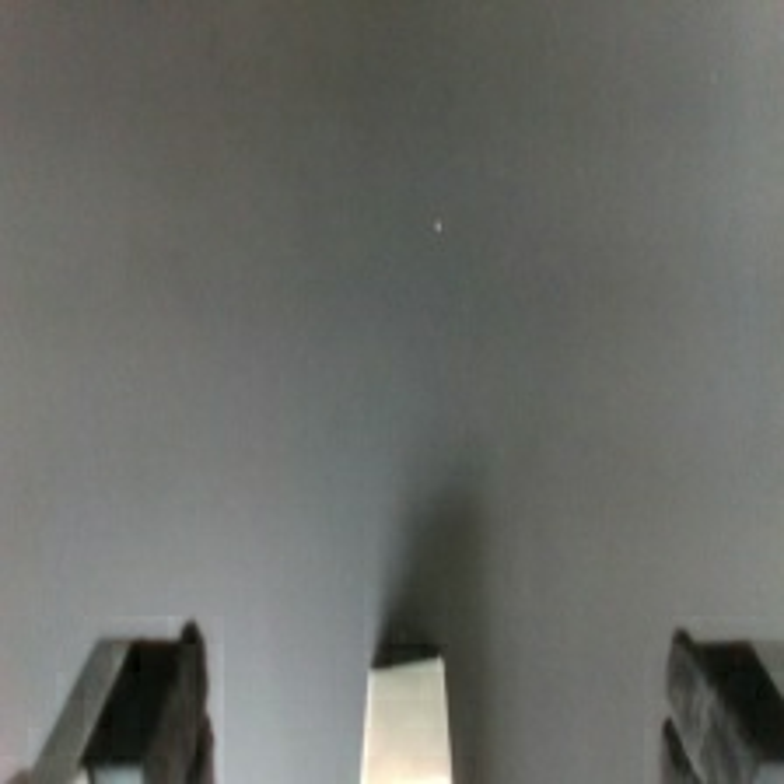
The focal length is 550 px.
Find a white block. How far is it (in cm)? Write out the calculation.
Position in the image: (414, 719)
Edge pixels: (369, 710), (446, 710)
Span in the image = 446 - 369 = 77 px
Real span ≈ 2.0 cm
Distance = focal length · real span / span in the image = 550 · 2.0 / 77 = 14.3 cm
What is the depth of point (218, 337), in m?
0.145
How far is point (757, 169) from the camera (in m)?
0.136
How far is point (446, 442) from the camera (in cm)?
14.7
